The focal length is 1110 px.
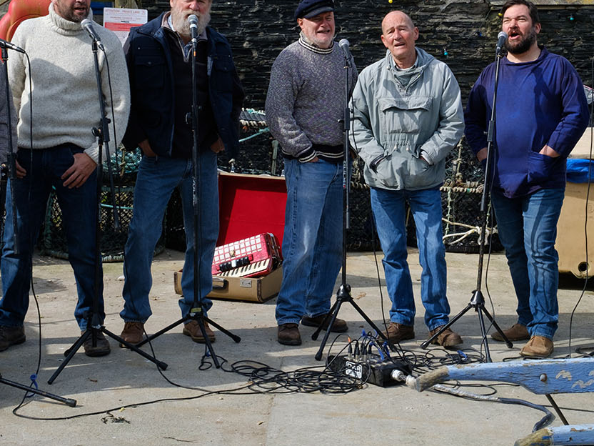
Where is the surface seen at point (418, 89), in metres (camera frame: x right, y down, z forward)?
(0.71, -0.78, 6.45)

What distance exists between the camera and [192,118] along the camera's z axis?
6.14 metres

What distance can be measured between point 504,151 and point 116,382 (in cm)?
249

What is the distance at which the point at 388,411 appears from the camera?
209 inches

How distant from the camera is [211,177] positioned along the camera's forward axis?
6.71 m

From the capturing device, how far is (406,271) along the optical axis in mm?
6590

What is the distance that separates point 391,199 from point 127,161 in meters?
3.82

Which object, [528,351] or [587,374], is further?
[528,351]

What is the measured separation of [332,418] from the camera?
520 centimetres

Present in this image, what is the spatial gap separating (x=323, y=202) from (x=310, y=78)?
739 mm

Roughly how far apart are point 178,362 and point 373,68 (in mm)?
2042

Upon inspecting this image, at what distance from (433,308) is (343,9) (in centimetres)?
783

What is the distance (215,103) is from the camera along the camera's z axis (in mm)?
6483

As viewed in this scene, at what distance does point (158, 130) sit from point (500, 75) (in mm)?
2014

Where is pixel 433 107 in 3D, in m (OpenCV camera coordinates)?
(0.80, -0.68, 6.46)

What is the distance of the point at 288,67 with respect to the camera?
6471 mm

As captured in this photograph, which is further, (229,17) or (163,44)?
(229,17)

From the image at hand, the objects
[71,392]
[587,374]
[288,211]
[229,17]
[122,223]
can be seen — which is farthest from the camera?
[229,17]

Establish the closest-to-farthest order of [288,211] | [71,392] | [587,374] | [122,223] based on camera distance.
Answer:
1. [587,374]
2. [71,392]
3. [288,211]
4. [122,223]

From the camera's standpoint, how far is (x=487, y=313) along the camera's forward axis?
659 centimetres

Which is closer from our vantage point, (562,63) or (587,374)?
(587,374)

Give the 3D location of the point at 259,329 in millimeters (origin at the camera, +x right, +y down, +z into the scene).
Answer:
(-225, 655, 7017)

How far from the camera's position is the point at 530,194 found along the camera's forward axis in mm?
6257
